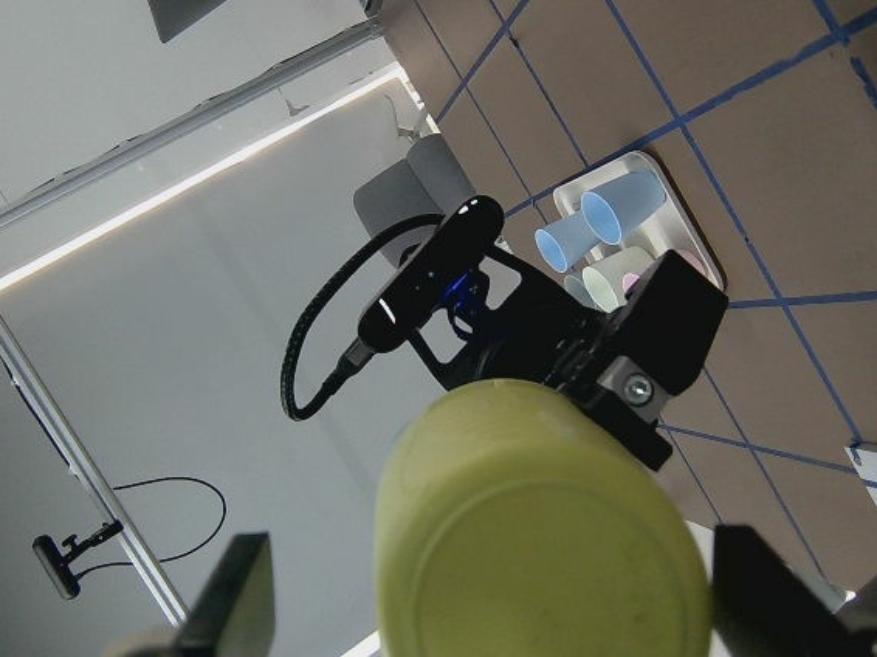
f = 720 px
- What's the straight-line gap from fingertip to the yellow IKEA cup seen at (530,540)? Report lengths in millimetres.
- 20 mm.
